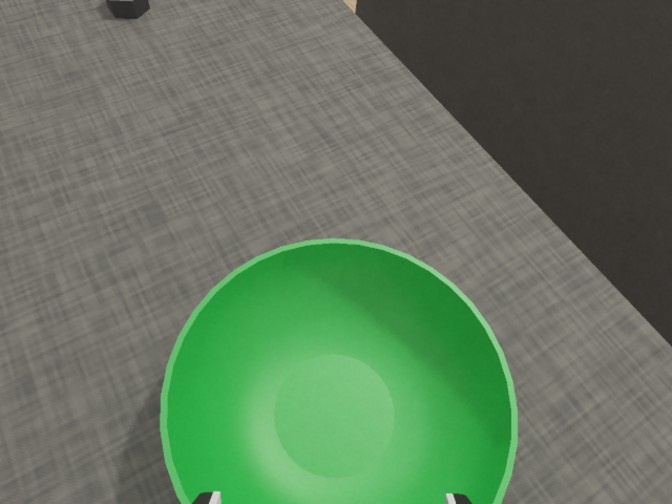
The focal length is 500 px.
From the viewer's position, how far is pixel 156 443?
26.4 cm

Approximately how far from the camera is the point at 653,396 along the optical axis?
11.83 inches

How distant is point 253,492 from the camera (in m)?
0.24

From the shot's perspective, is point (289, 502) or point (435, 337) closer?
point (289, 502)

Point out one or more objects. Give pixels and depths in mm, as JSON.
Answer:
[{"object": "bowl", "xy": [338, 384], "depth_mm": 284}]

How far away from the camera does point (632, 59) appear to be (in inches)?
22.24

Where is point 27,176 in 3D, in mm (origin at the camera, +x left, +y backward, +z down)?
(214, -345, -52)

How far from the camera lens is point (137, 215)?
0.34 metres

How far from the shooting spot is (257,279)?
273 millimetres

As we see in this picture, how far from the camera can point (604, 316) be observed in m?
0.33

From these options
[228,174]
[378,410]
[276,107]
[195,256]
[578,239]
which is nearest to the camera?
[378,410]

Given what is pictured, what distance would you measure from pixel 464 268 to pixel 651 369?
5.08 inches

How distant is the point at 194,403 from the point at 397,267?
129 millimetres

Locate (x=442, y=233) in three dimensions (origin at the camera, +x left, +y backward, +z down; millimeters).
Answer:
(-75, -349, -13)

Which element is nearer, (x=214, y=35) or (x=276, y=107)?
(x=276, y=107)

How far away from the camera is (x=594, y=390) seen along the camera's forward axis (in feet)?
0.98

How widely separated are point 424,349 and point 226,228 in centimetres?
15.4

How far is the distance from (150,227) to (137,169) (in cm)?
5.2
